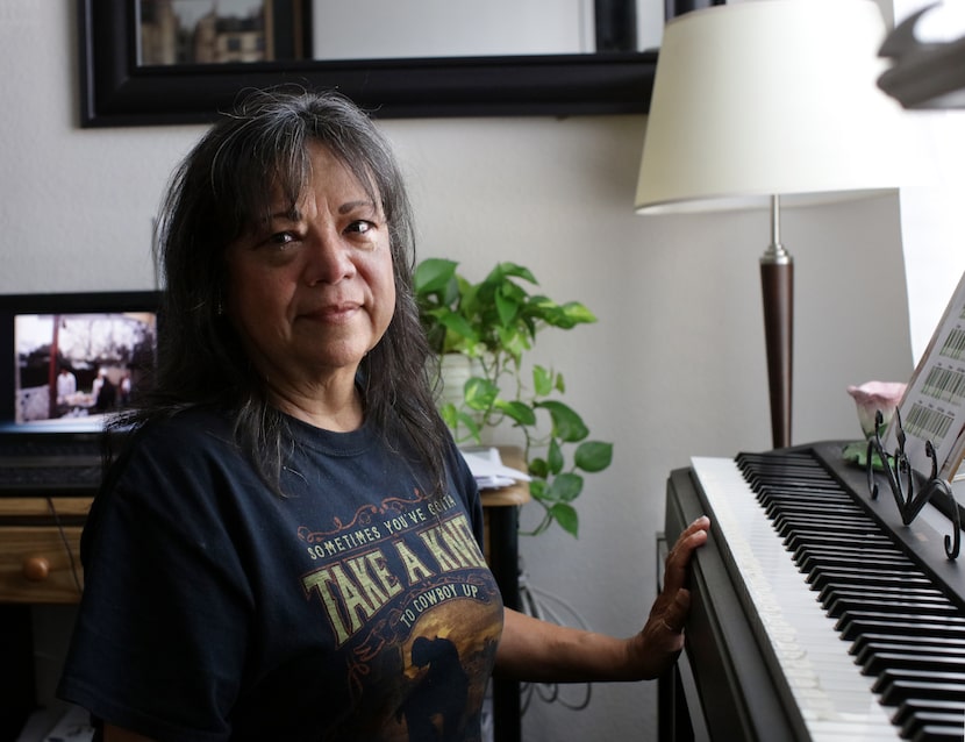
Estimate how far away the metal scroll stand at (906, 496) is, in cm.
98.5
